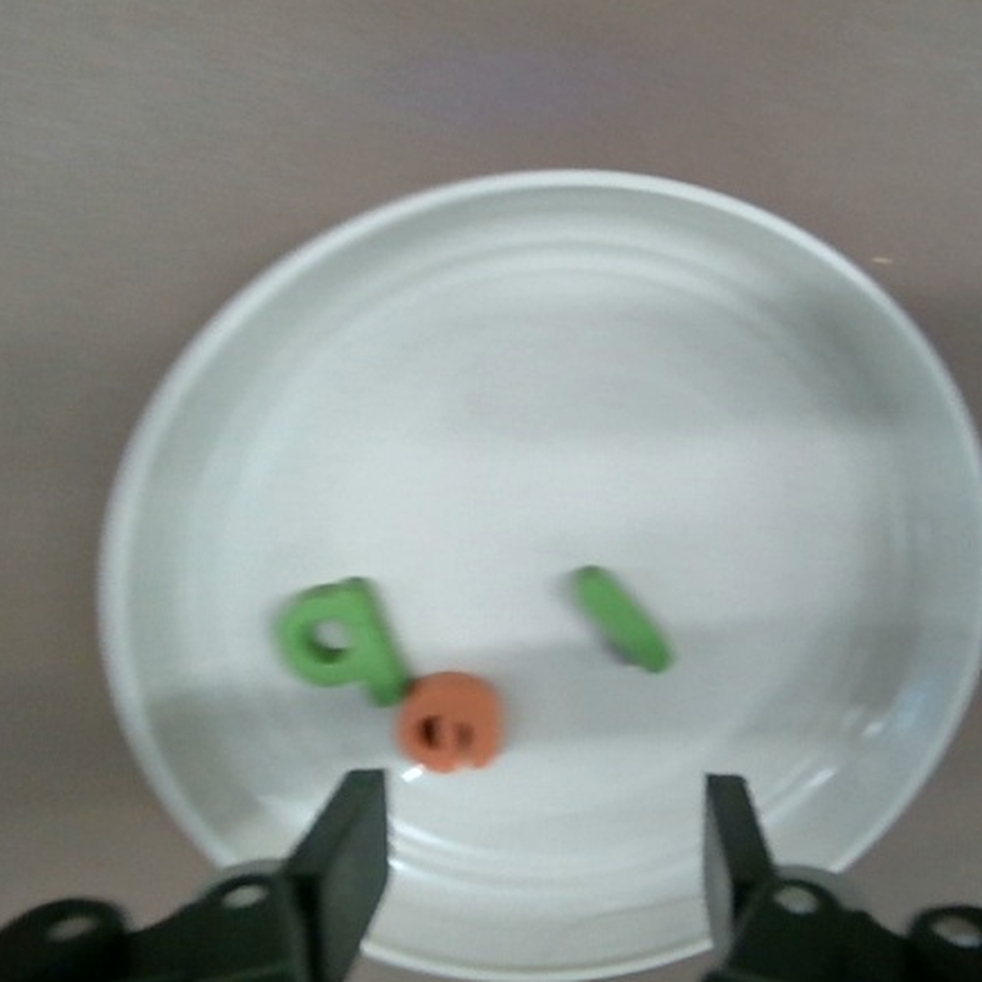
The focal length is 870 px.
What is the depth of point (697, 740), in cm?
23.3
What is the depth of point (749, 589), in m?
0.22
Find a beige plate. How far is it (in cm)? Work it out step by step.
Position in the image: (556, 365)
Endpoints: (159, 797), (932, 350)
Size in the image = √((932 − 159)² + (797 − 350)²) = 893 px
Physical size ≈ 19.6 cm
Distance = focal length × physical size / size in the image = 870 × 19.6 / 893 = 19.1 cm
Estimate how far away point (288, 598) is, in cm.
20.6
